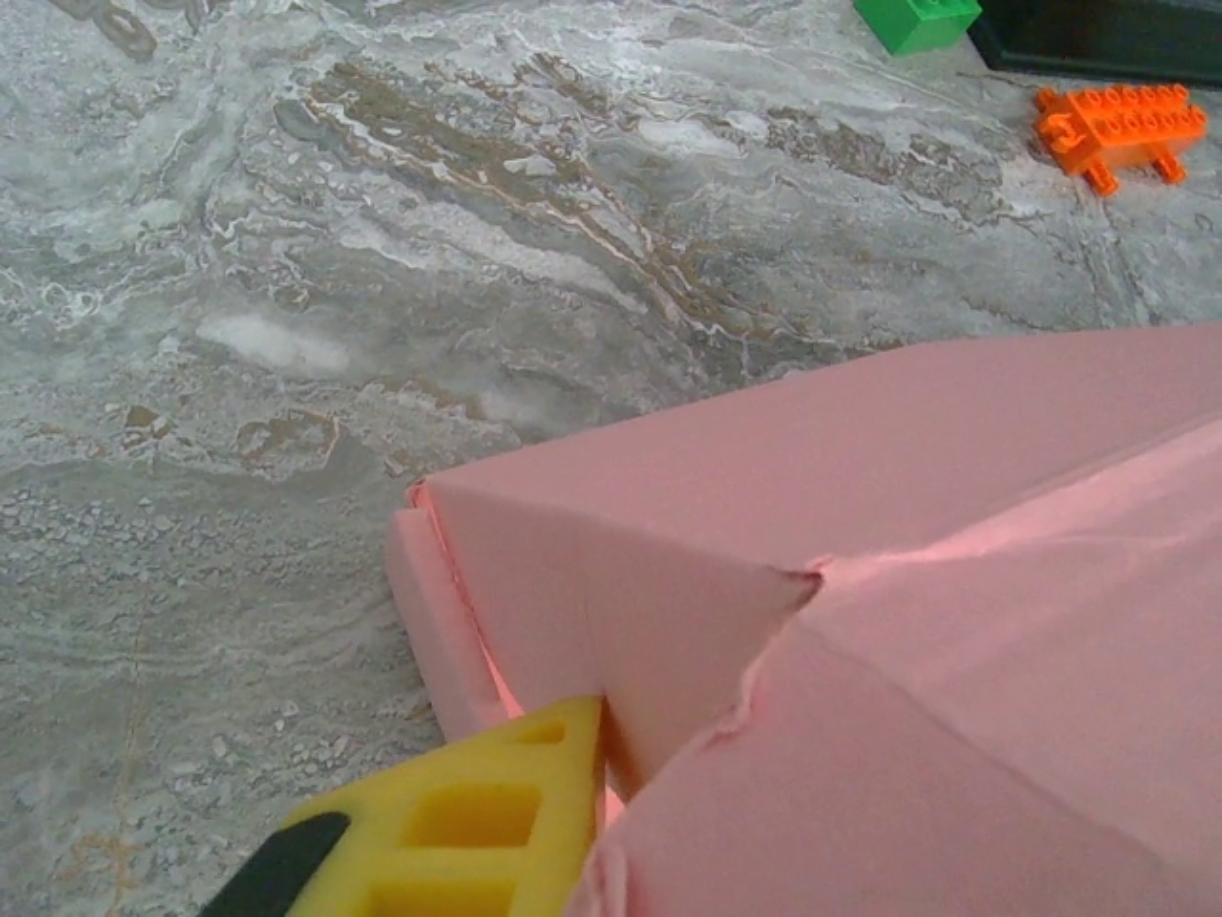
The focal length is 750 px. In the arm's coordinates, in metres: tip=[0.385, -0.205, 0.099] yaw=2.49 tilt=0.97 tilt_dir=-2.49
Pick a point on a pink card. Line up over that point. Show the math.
Pink card: at (917, 574)
Where the gripper would land: (630, 741)
Gap right in the image: about 0.007 m
Gap up in the image: about 0.009 m
Image right, in the arm's axes = (cos(yaw), sin(yaw)) = (cos(2.49), sin(2.49)) = (-0.795, 0.606)
Image up, in the arm's axes = (-sin(yaw), cos(yaw)) = (-0.606, -0.795)
Move = gap right * image right + gap up * image up = 0.007 * (-0.795, 0.606) + 0.009 * (-0.606, -0.795) = (-0.011, -0.003) m
New position = tip + move = (0.385, -0.205) + (-0.011, -0.003) = (0.374, -0.208) m
Distance to move = sqrt((-0.011)^2 + (-0.003)^2) = 0.011 m
Lined up to begin with (within 0.02 m)? 0.011 < 0.02, so yes
